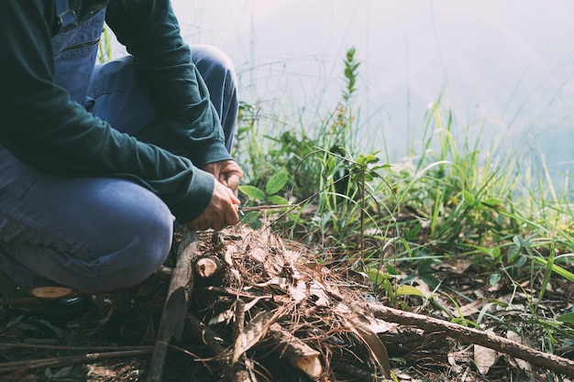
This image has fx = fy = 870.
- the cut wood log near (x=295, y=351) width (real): 0.05 m.
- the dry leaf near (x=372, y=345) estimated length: 0.14 m.
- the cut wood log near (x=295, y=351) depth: 1.73 m.
